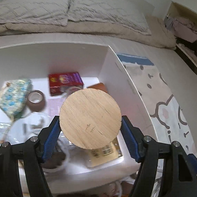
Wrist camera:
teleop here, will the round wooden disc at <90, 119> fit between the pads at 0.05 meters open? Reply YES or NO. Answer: NO
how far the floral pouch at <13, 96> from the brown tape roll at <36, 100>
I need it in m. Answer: 0.070
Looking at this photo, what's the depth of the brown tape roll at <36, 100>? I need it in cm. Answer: 21.2
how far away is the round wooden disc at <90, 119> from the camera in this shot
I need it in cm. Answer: 10.3
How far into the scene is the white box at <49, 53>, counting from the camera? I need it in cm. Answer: 22.7
